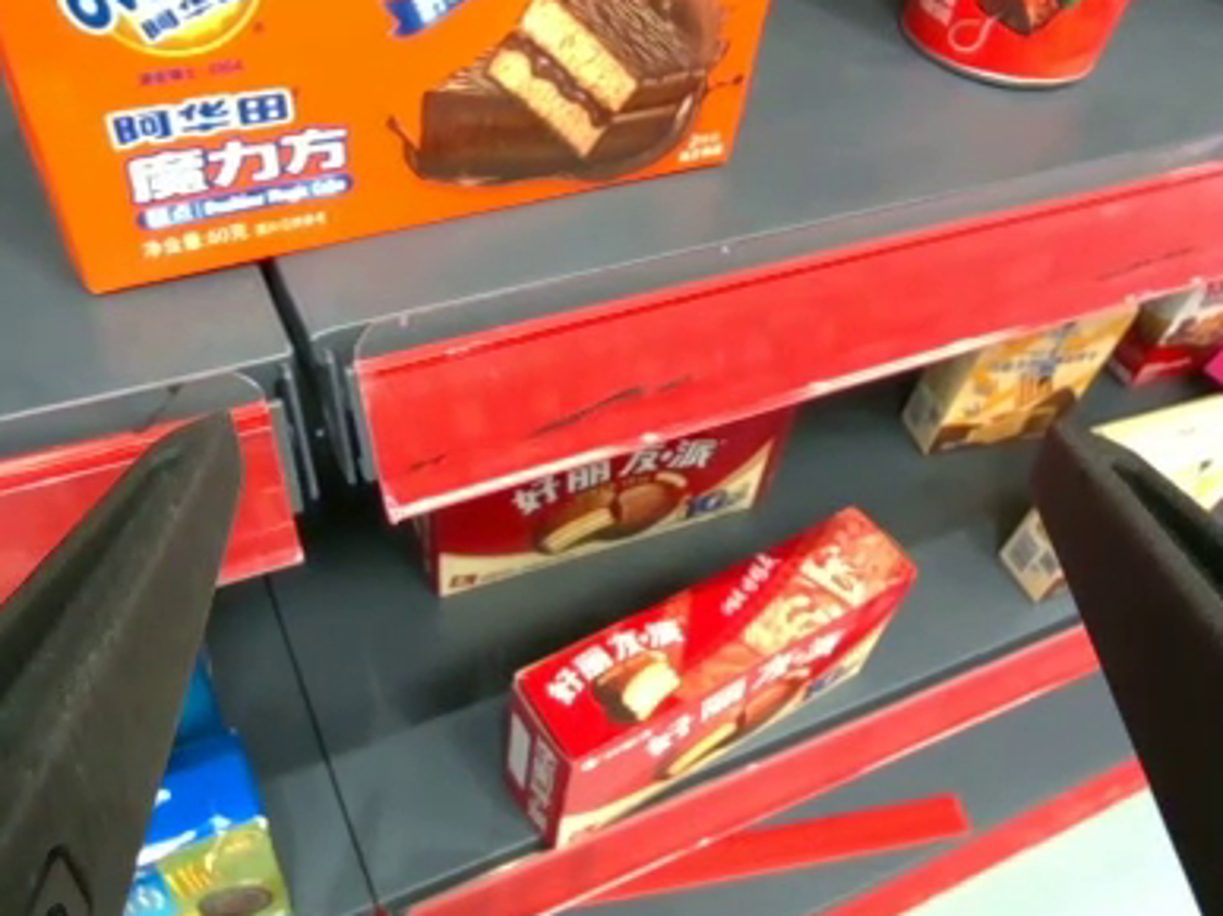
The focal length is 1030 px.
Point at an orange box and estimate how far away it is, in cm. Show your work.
Pixel: (371, 74)
Endpoints: (17, 104), (744, 104)
Size in pixels = 744 - 17 = 727 px
True size ≈ 17.5 cm
Depth = focal length * true size / size in pixels = 1030 * 17.5 / 727 = 24.8 cm
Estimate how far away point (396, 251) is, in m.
0.259
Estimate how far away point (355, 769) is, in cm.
61.5
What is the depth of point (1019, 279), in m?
0.309
